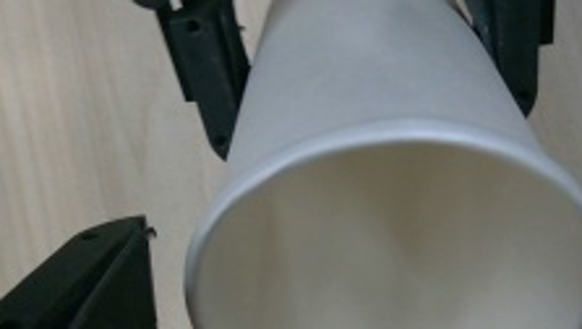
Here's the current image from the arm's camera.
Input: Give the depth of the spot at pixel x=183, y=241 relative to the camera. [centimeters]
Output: 19.8 cm.
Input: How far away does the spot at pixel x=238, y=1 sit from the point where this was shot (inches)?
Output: 7.9 in.
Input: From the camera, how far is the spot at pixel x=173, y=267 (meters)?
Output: 0.198 m.
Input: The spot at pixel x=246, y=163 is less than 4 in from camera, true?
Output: Yes.
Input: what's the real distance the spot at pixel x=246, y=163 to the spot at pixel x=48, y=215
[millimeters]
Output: 166 mm.
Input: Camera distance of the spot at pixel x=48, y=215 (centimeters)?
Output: 21.3 cm.
